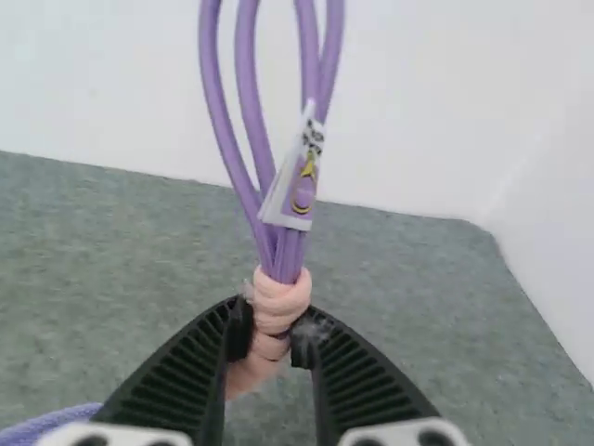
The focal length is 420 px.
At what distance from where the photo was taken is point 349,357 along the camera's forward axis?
9.8 cm

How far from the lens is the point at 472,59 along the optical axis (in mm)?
556

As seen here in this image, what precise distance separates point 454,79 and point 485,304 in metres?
0.304

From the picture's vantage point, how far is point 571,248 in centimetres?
56.5

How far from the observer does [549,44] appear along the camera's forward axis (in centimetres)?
55.9

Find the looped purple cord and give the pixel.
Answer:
(252, 116)

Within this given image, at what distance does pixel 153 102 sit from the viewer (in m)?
0.525

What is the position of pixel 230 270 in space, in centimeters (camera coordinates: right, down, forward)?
(-8.7, 5.4, 48.2)

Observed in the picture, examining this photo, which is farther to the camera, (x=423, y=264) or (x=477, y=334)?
(x=423, y=264)

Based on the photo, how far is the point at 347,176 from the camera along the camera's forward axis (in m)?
0.639

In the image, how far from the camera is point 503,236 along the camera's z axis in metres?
0.691

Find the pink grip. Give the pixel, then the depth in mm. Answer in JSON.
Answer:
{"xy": [274, 311], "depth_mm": 109}

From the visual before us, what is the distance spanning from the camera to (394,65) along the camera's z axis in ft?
1.782

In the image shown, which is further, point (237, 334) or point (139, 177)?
point (139, 177)

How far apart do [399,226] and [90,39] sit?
0.474 meters

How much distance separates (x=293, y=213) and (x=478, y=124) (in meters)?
0.599

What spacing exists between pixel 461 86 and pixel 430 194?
180 millimetres

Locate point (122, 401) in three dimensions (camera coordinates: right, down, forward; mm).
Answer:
(-35, 34, 79)

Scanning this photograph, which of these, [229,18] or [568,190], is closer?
[229,18]
